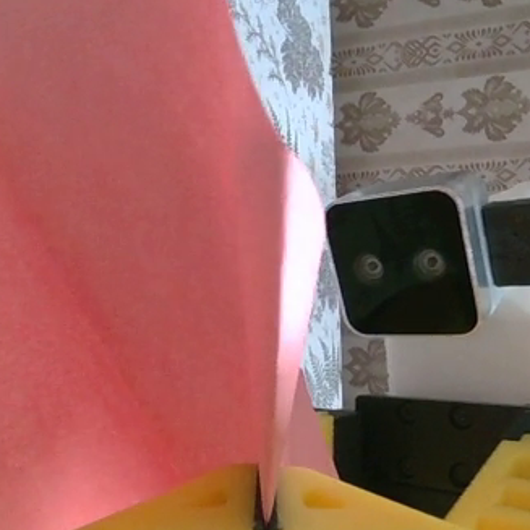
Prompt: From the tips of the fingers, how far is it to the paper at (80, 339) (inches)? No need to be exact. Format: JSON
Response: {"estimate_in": 4}

